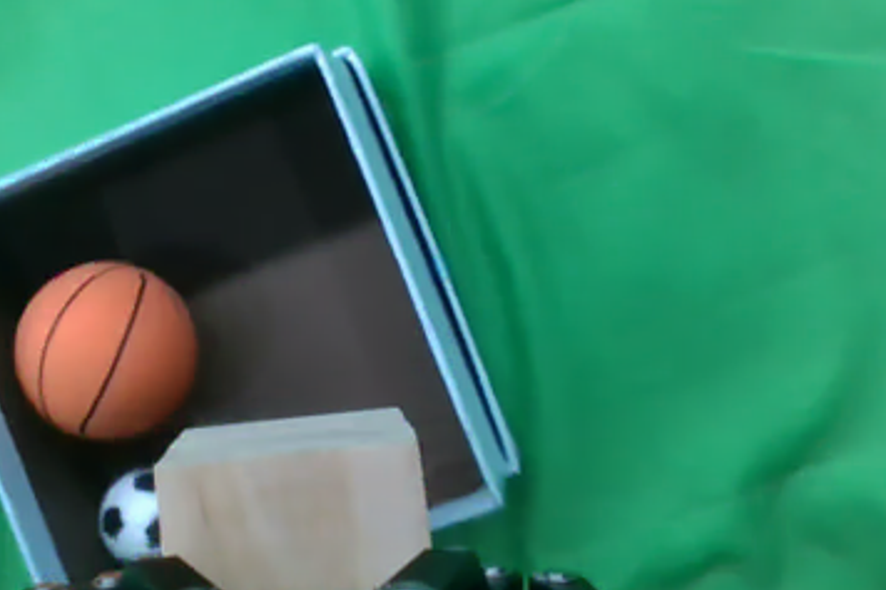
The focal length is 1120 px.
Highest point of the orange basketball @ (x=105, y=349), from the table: 6cm
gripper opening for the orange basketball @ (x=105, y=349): 6cm
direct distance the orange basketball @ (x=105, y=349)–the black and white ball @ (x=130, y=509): 6cm
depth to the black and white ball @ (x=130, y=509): 38cm
